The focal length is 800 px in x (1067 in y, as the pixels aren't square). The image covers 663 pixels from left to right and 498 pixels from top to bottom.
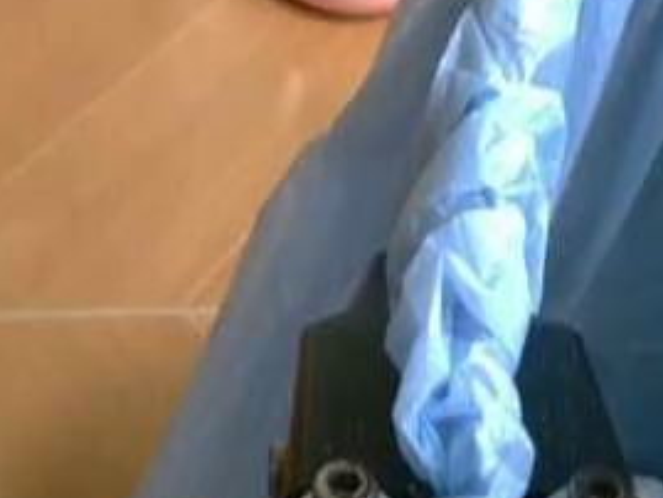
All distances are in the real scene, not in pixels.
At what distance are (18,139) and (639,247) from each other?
18.42 inches

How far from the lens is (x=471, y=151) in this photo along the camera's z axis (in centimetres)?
10.5

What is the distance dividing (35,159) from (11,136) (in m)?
0.024

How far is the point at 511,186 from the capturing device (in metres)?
0.105

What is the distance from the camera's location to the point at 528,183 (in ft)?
0.351

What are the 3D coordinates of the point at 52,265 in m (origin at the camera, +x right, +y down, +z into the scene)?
(-0.182, 0.008, 0.530)

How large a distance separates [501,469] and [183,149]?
51.9 centimetres

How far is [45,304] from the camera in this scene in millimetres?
516

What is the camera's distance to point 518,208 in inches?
4.17

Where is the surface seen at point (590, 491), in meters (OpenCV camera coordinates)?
(0.031, 0.022, 0.093)

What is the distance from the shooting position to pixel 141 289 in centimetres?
53.0

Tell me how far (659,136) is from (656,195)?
0.097 ft

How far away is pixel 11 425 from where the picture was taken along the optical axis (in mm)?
474

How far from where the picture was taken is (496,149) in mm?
105

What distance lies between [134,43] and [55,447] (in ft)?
0.871

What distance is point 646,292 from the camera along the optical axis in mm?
238

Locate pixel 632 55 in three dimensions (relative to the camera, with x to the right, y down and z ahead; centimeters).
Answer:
(6.9, -3.3, 18.2)
